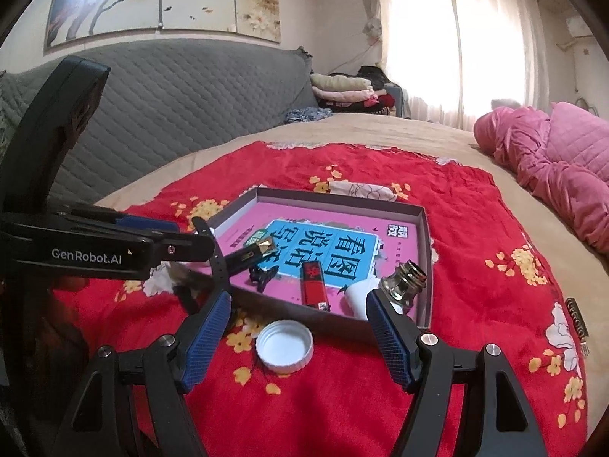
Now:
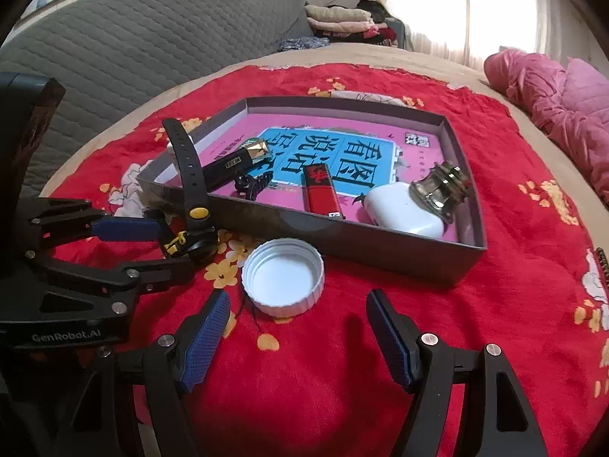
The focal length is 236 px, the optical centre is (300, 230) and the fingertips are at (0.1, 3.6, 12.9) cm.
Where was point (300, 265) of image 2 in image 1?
[296, 338]
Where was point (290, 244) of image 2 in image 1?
[290, 324]
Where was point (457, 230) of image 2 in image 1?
[417, 311]
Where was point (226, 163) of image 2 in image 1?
[242, 256]
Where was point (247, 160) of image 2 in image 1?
[258, 255]
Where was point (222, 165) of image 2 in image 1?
[239, 258]
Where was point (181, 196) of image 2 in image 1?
[207, 280]
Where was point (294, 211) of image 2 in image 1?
[293, 304]
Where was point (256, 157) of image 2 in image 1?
[265, 252]
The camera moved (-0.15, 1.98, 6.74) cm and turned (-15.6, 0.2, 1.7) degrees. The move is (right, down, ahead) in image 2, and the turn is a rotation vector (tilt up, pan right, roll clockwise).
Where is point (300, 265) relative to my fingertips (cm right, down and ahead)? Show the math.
Match in image 1: (296, 338)
Lens distortion: small
Corrected for the turn = (296, 338) rotated by (15.6, -0.2, -1.7) degrees = (298, 267)
Disparity in x = 298 − 300 = -2 px, too small to triangulate
Estimated depth ≈ 14.8 cm
Right of the camera = (x − centre x) × depth / focal length = (300 − 300) × 14.8 / 236 = 0.0 cm
Down from the camera = (y − centre y) × depth / focal length = (265 − 230) × 14.8 / 236 = 2.2 cm
Offset = (right, down, depth) − fingertips = (0.0, 2.2, 14.8) − (0.1, 3.6, 12.9) = (-0.1, -1.4, 1.9) cm
If I closed now, would that point be between the fingertips? no
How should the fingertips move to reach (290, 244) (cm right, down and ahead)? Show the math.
Match in image 1: (290, 324)
Lens distortion: too large to triangulate
Estimated depth ≈ 15.3 cm
Right of the camera = (x − centre x) × depth / focal length = (290 − 300) × 15.3 / 236 = -0.6 cm
Down from the camera = (y − centre y) × depth / focal length = (244 − 230) × 15.3 / 236 = 0.9 cm
Offset = (right, down, depth) − fingertips = (-0.6, 0.9, 15.3) − (0.1, 3.6, 12.9) = (-0.7, -2.7, 2.4) cm
If I closed now, would that point be between the fingertips? no
